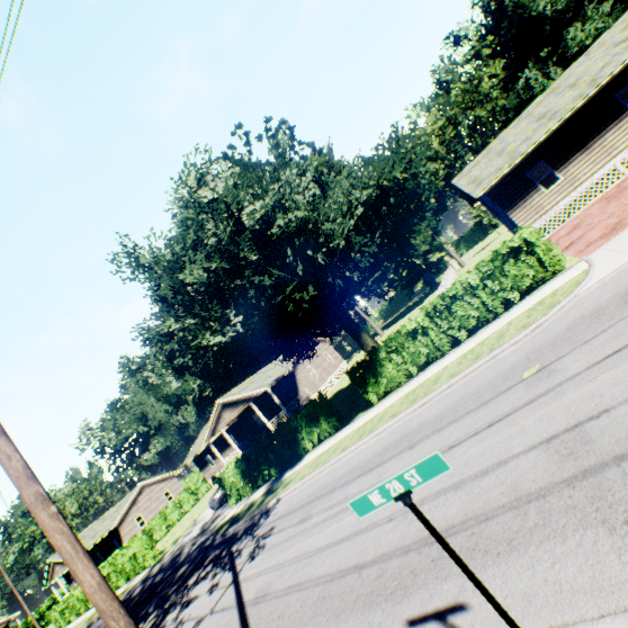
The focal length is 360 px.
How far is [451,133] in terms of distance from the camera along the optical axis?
57178mm

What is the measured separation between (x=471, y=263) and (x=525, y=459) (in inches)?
1580

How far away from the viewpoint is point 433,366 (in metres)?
15.2

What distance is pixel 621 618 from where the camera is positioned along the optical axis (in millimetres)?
3436

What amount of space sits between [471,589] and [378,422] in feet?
30.7

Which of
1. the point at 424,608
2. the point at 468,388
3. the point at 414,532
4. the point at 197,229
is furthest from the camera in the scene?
the point at 197,229

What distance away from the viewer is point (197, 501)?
142 feet

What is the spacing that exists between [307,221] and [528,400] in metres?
9.31

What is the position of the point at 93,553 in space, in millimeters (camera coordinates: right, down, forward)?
(-30153, 32556, 48419)

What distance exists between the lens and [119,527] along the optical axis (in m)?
44.9

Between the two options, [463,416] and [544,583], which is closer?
[544,583]

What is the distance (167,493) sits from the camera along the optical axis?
5535 cm

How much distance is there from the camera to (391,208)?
1671 centimetres

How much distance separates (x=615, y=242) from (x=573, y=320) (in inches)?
184

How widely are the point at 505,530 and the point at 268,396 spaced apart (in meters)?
34.5

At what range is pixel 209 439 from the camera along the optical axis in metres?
36.1

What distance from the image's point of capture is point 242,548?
44.9ft

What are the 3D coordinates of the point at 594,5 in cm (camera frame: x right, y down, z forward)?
(3207, -3553, 4223)

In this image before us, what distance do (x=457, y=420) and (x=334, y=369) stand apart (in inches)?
1305

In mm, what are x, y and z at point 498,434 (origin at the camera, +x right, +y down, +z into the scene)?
(3637, 2392, 7433)

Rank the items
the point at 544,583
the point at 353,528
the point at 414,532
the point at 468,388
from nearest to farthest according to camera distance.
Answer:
the point at 544,583
the point at 414,532
the point at 353,528
the point at 468,388

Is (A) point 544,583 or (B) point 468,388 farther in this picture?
(B) point 468,388

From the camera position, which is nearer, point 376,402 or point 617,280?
point 617,280
